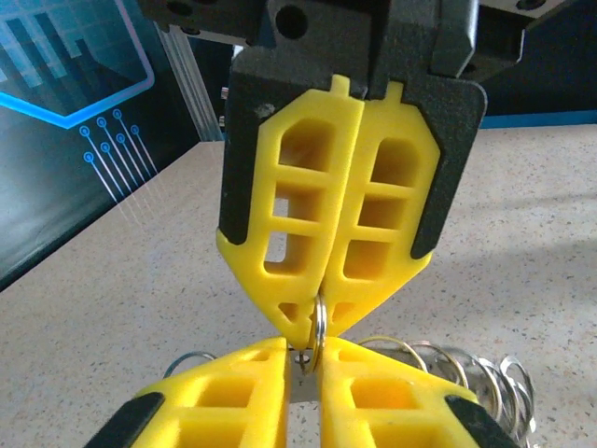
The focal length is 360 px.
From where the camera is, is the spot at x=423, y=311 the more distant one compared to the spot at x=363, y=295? Yep.
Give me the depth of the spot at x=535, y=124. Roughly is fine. 54 cm.
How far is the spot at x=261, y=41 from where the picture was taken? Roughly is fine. 7 cm.
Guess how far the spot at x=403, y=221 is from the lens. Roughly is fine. 8 cm.
